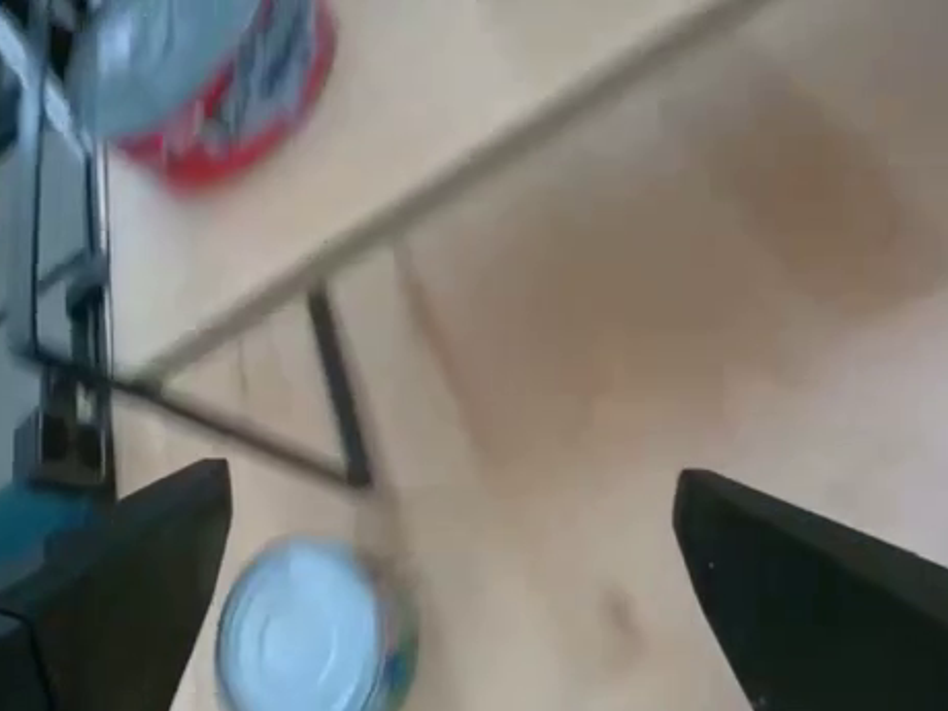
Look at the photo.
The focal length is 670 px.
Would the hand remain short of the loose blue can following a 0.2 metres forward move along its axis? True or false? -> False
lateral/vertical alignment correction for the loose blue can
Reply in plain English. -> 0.045 metres left and 0.139 metres down should do it.
